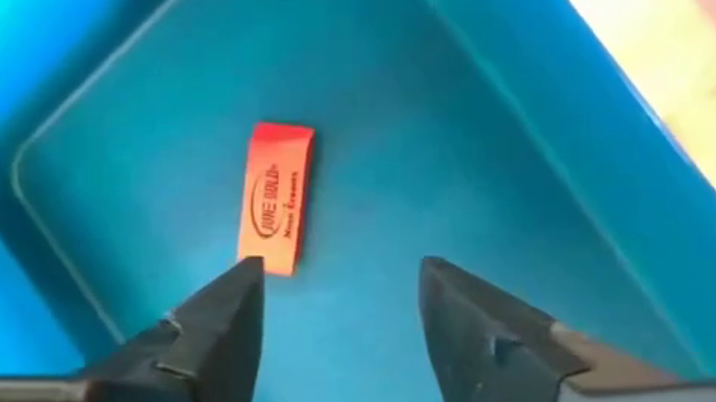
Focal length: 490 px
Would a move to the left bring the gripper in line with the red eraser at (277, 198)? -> yes
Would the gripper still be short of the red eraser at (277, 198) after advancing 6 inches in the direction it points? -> no
